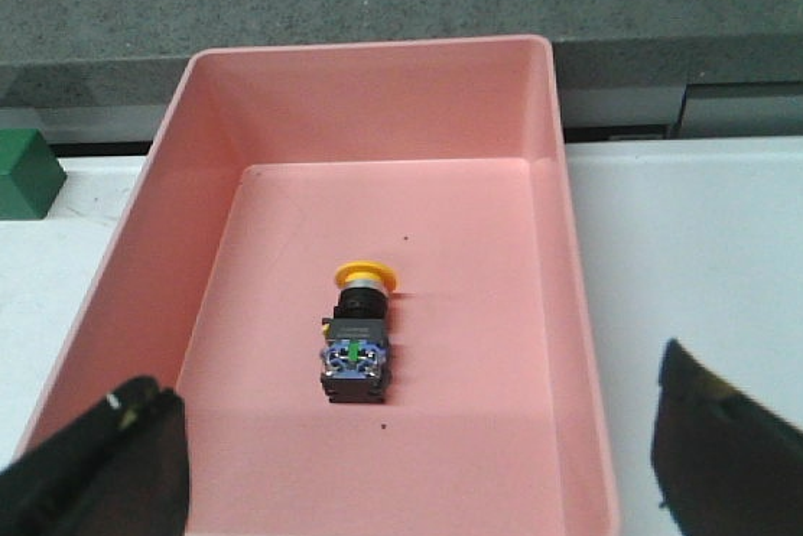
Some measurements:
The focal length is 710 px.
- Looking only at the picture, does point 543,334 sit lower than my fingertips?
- No
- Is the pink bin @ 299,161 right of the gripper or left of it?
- Left
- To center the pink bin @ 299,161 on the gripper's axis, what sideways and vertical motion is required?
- 3.2 in left, 2.8 in down
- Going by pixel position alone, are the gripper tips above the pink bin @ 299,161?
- No
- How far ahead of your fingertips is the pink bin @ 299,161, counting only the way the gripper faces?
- Approximately 16.6 in
